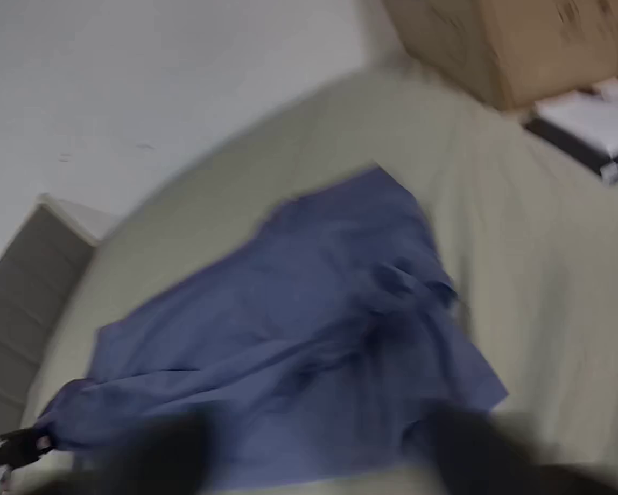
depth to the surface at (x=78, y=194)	1.111 m
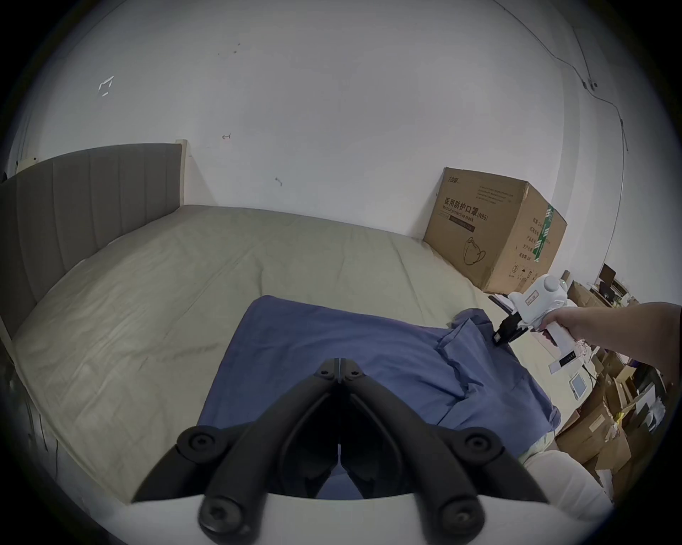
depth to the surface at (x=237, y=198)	0.986 m
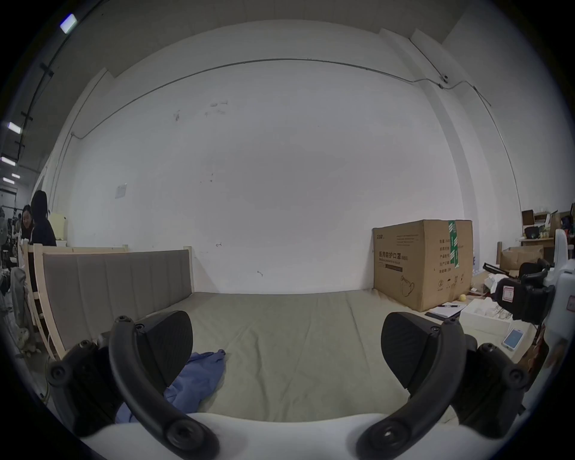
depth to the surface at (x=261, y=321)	0.780 m
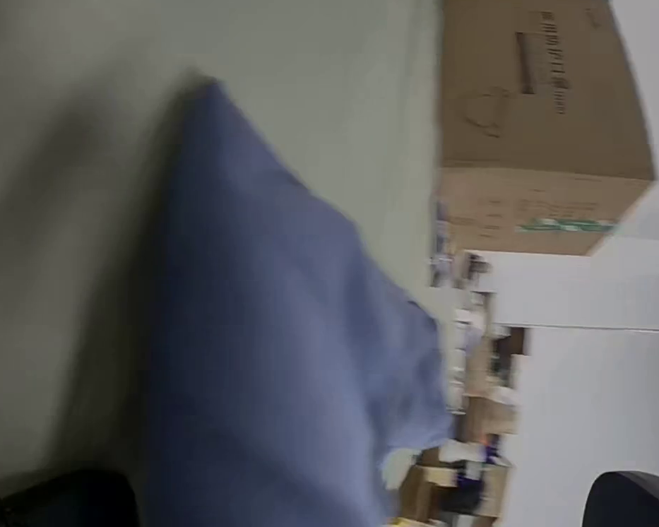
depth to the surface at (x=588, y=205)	0.808 m
